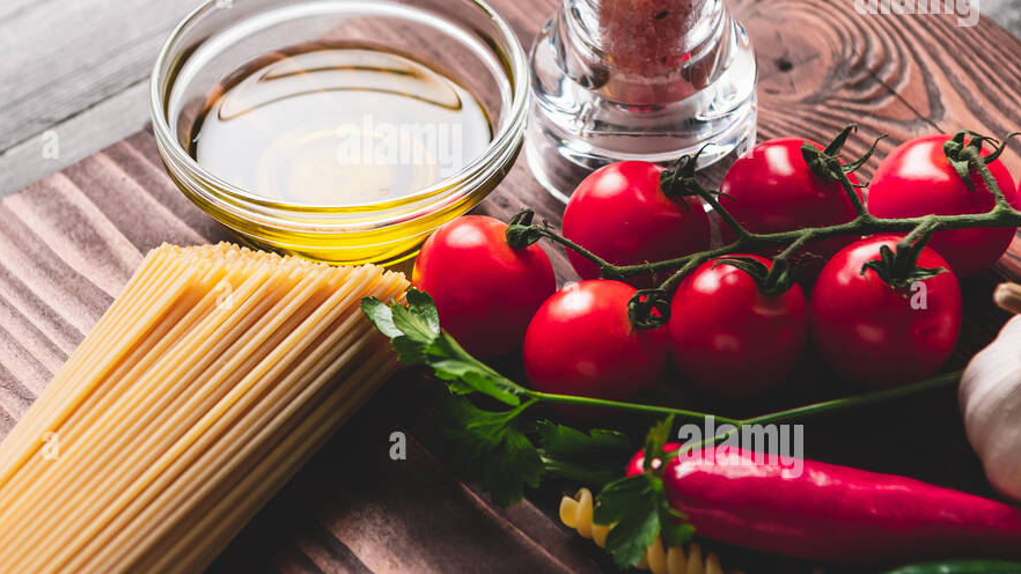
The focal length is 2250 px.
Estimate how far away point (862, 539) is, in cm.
43.4
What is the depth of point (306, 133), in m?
0.514
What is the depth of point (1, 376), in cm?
47.9
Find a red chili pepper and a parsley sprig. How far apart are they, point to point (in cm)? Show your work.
Red chili pepper: pixel (859, 513), depth: about 43.4 cm
Parsley sprig: pixel (563, 450), depth: about 44.8 cm
Difference in the image plane: about 5.7 cm
Depth difference = 44.8 - 43.4 = 1.4 cm
Straight-line distance = sqrt(difference in the image plane^2 + depth difference^2) = sqrt(5.7^2 + 1.4^2) = 5.9 cm
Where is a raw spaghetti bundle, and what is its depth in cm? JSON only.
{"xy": [141, 456], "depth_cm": 43.7}
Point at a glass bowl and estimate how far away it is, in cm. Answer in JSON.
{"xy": [343, 28], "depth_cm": 54.2}
